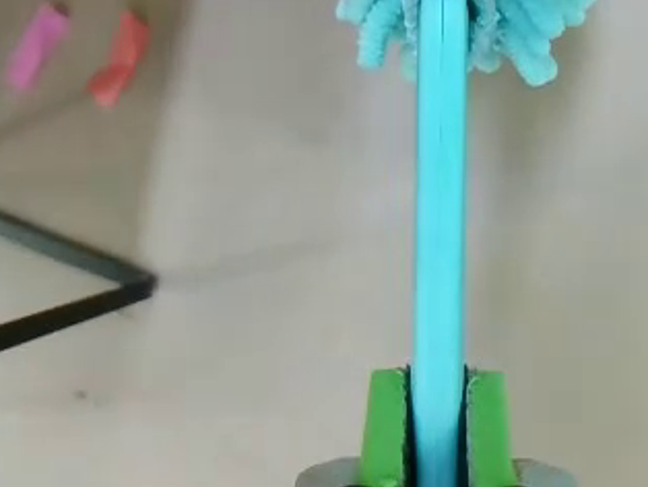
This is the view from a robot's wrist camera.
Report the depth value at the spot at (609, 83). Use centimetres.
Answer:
It's roughly 28.8 centimetres from the lens.
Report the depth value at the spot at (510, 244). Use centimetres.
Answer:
It's roughly 31.1 centimetres from the lens.
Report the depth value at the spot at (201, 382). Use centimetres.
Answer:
It's roughly 37.1 centimetres from the lens.
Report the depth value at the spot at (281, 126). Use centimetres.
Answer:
It's roughly 34.0 centimetres from the lens.
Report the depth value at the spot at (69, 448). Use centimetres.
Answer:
It's roughly 41.0 centimetres from the lens.
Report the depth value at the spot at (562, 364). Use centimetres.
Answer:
It's roughly 30.9 centimetres from the lens.
